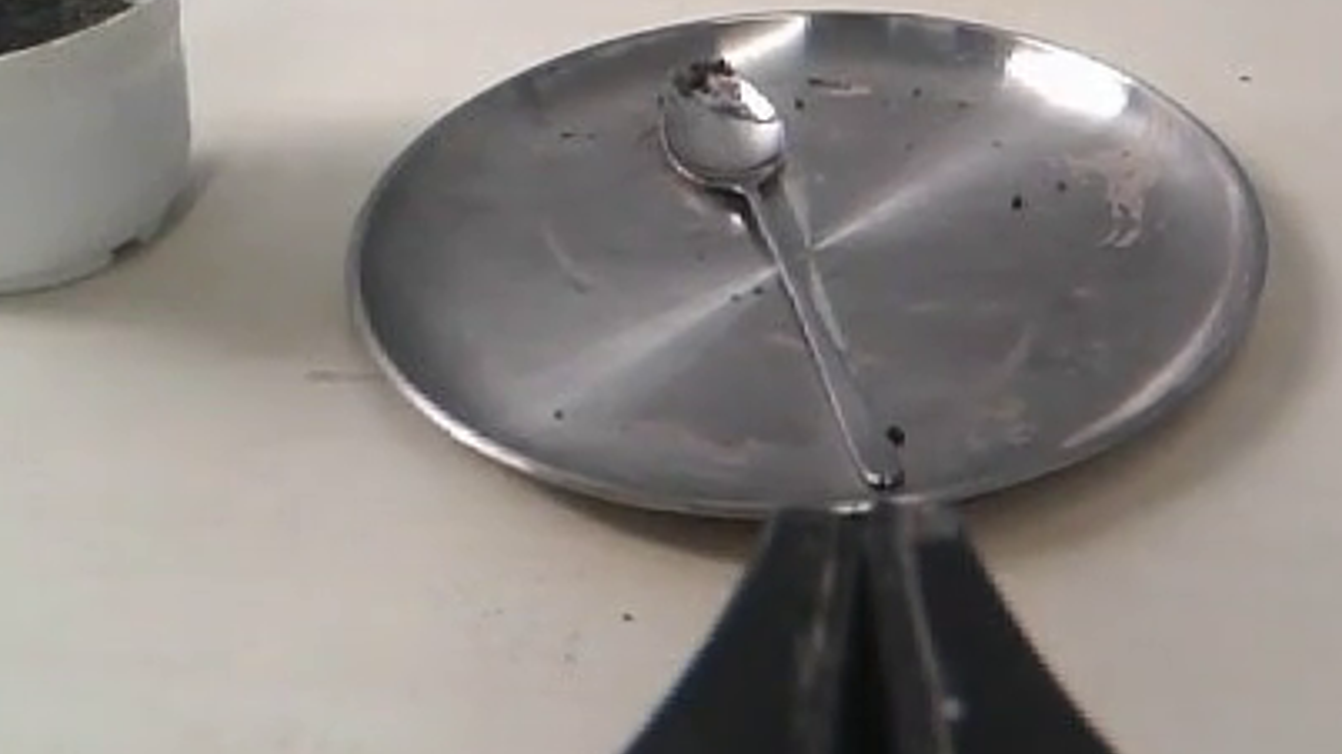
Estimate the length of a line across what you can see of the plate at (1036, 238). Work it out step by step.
True span ≈ 25.4 cm
Edges: (356, 298), (1264, 223)
Span in the image = √((1264 - 356)² + (298 - 223)²) = 911 px
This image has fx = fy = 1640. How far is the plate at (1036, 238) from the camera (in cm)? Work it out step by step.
Distance = focal length · true span / span in the image = 1640 · 25.4 / 911 = 45.7 cm
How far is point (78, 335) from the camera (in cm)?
45.8
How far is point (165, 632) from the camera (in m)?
0.36
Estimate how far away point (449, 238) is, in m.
0.48
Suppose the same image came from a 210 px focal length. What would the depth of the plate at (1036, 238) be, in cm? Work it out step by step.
Distance = focal length · true span / span in the image = 210 · 25.4 / 911 = 5.9 cm
